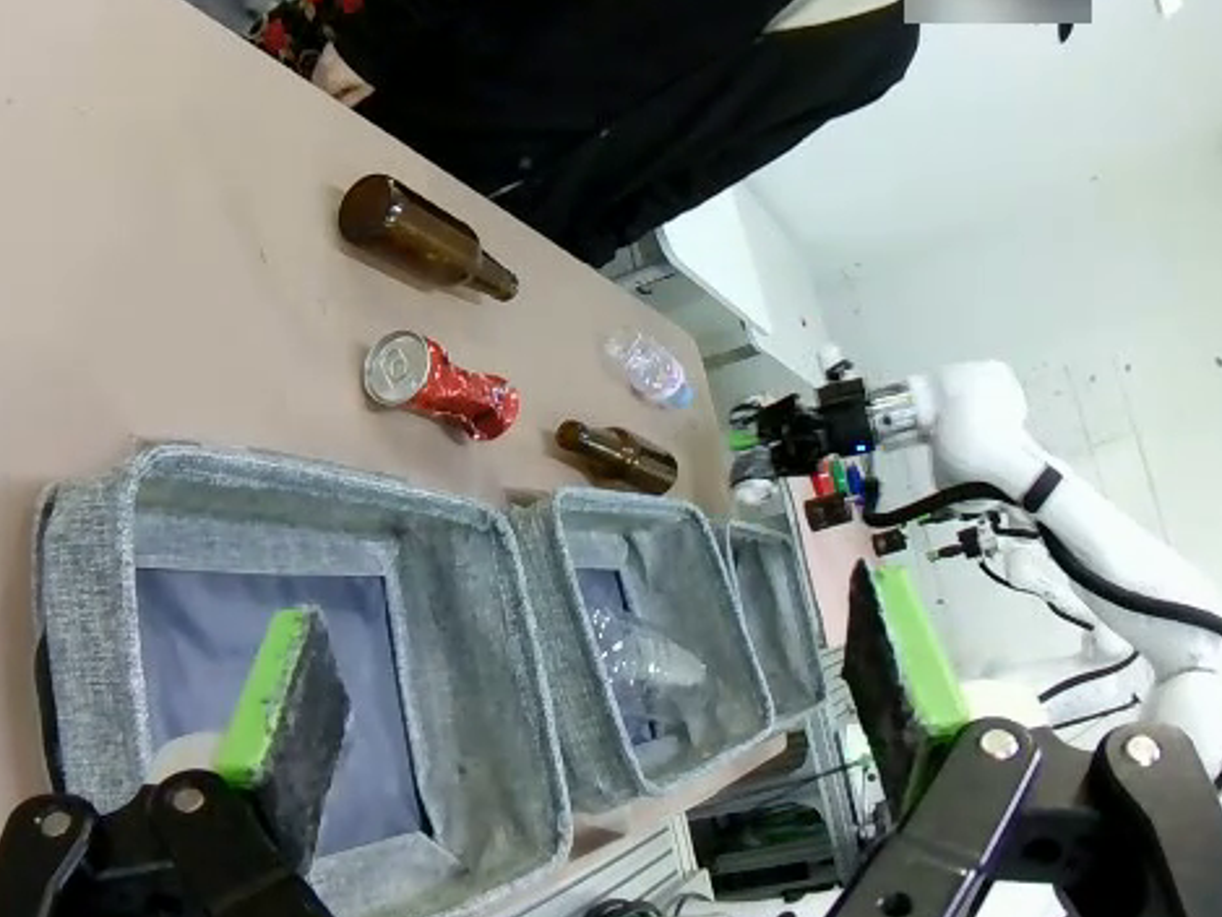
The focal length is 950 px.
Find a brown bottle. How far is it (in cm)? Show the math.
Location: (392, 222)
Edges: (416, 272), (447, 211)
Size in the image = sqrt((447 - 416)**2 + (272 - 211)**2) = 68 px
Physical size ~ 5.0 cm
Distance from the camera = focal length * physical size / size in the image = 950 * 5.0 / 68 = 69.9 cm
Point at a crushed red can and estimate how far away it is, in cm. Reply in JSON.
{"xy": [410, 373], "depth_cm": 60.9}
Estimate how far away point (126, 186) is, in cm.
48.0
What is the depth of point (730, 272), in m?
1.745
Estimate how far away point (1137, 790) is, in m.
0.079
